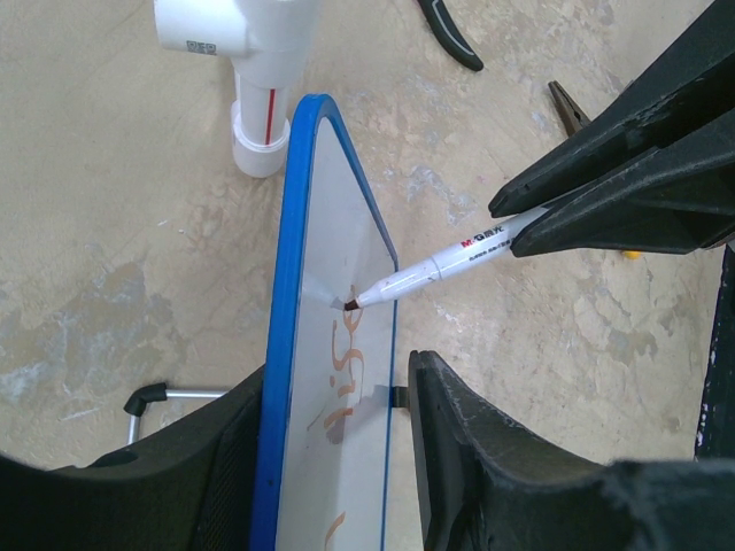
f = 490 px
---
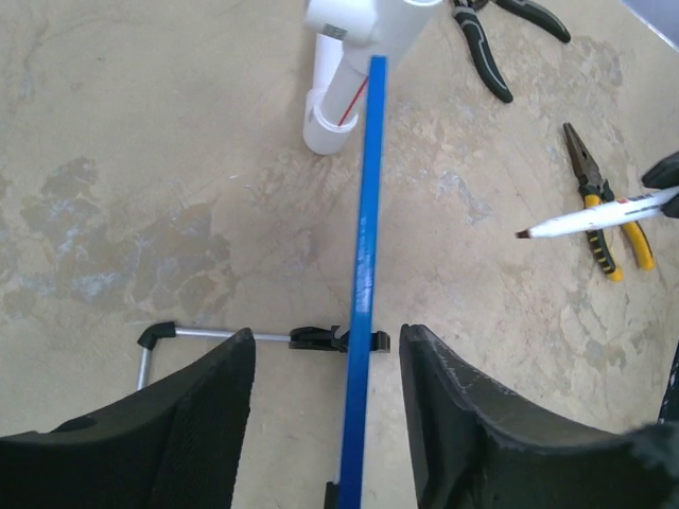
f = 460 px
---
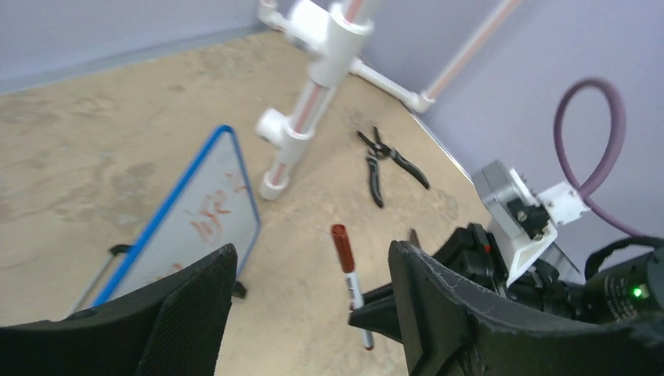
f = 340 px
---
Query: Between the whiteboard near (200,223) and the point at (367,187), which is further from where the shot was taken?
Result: point at (367,187)
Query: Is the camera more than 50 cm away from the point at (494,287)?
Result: No
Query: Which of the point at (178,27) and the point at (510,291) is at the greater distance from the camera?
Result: point at (178,27)
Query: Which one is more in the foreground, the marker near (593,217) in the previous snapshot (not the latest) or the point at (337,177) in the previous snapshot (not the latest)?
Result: marker near (593,217) in the previous snapshot (not the latest)
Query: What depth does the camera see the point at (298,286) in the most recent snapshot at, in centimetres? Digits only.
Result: 48.0
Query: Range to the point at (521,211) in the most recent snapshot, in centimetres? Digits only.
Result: 20.6
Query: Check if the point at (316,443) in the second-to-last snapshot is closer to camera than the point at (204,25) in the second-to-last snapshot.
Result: Yes
